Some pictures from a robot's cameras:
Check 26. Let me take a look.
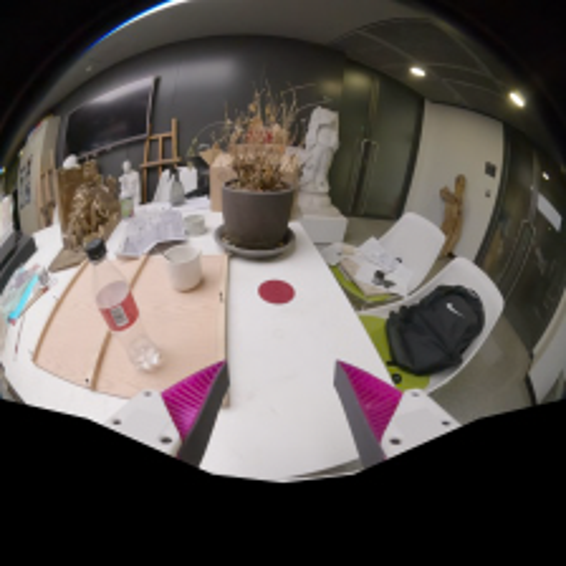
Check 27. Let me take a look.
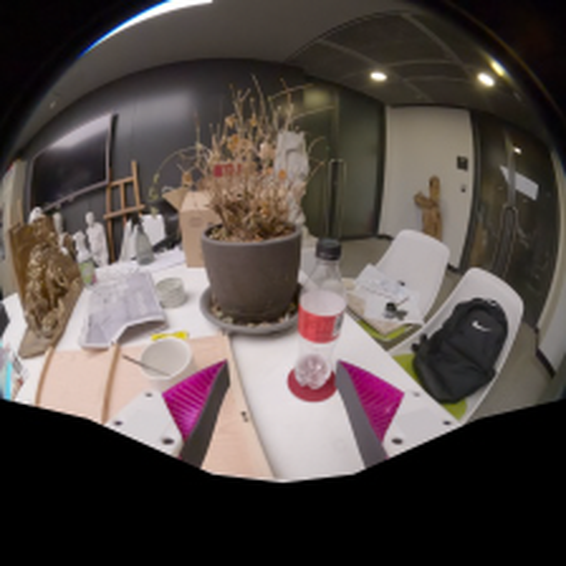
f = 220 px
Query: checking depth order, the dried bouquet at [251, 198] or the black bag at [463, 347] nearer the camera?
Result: the dried bouquet
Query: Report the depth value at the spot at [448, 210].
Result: 2.49 m
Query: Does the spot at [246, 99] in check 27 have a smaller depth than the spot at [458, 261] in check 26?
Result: no
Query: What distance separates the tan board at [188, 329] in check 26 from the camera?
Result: 0.42 m
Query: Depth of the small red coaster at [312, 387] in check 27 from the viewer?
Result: 0.34 m
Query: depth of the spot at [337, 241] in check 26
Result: 2.41 m
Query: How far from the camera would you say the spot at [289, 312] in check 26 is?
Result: 0.50 m
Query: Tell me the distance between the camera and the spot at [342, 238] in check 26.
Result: 2.40 m
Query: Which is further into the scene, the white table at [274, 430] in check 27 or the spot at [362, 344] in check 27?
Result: the spot at [362, 344] in check 27
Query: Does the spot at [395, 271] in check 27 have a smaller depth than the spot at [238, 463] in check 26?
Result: no
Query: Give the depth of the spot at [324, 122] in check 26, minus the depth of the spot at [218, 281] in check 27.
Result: 1.33 m
